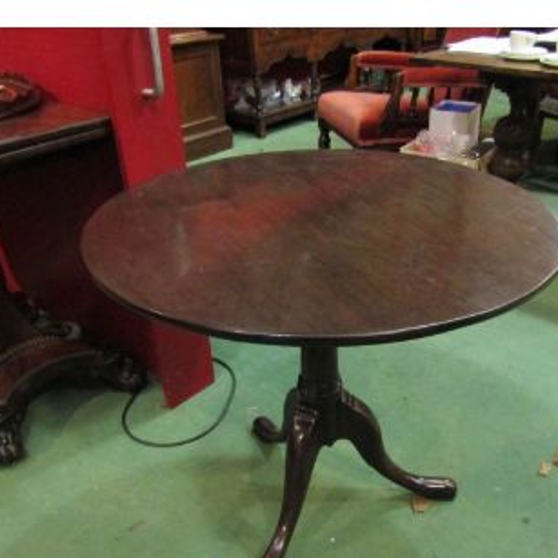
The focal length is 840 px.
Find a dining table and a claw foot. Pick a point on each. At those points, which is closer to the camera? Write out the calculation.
Dining table: pixel (326, 279), depth ≈ 129.2 cm
Claw foot: pixel (2, 437), depth ≈ 188.6 cm
Compare the depths: 129.2 < 188.6
Closer to the camera: dining table
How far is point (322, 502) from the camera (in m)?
1.79
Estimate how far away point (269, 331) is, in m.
1.19
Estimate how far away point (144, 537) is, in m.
1.72
